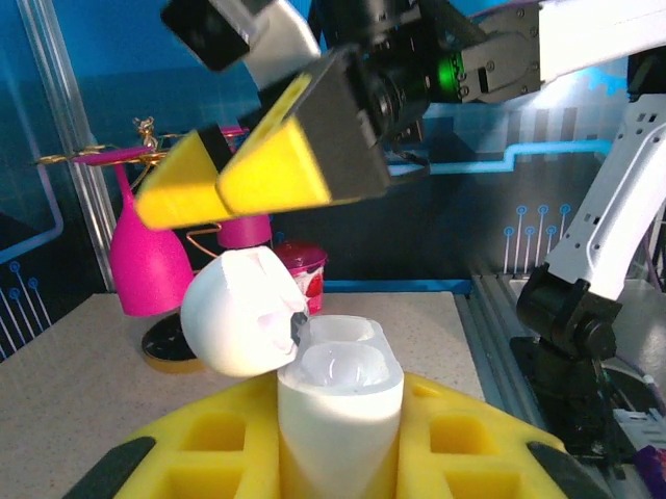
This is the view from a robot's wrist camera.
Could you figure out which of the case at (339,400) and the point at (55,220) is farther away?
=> the point at (55,220)
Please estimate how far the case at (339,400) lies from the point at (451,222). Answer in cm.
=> approximately 71.4 cm
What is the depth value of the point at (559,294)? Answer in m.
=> approximately 0.412 m
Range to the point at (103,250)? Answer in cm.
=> approximately 81.8 cm
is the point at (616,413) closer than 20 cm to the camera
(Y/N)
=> N
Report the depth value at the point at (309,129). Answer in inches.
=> approximately 5.8 in
